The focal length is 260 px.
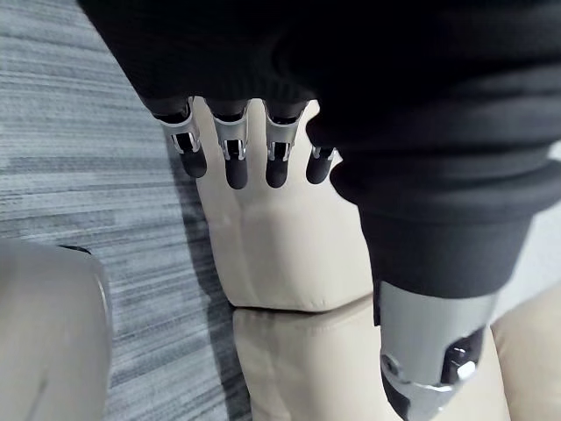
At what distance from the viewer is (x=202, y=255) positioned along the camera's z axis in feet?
2.10

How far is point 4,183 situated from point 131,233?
20.9 cm

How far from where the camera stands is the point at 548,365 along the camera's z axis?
2.290 feet

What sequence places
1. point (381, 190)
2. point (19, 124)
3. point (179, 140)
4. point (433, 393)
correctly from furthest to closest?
point (19, 124)
point (179, 140)
point (433, 393)
point (381, 190)

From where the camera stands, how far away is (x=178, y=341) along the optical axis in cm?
58.8

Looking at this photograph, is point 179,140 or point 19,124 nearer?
point 179,140

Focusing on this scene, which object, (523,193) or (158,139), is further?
(158,139)

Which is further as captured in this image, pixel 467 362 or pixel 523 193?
pixel 467 362

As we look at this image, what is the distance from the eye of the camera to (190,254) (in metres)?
0.62

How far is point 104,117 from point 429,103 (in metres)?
0.67

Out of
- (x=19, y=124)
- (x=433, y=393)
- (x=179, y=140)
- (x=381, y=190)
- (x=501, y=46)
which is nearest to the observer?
(x=501, y=46)

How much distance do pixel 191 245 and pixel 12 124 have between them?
0.38 m

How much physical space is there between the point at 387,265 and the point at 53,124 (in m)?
0.66

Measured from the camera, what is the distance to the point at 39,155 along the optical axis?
1.576 feet

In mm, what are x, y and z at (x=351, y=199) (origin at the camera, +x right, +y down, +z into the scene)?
(17, -5, 72)

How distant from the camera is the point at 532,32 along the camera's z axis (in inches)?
1.55

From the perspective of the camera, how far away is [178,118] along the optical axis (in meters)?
0.12

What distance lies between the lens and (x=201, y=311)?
0.62 meters

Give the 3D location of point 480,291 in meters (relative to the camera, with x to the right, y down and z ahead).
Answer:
(0.049, 0.018, 0.067)

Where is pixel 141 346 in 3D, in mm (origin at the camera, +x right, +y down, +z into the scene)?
(-295, 257, 538)

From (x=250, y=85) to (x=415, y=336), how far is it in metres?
0.09

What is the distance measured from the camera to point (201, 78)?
77mm

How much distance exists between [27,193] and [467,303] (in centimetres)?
63.8
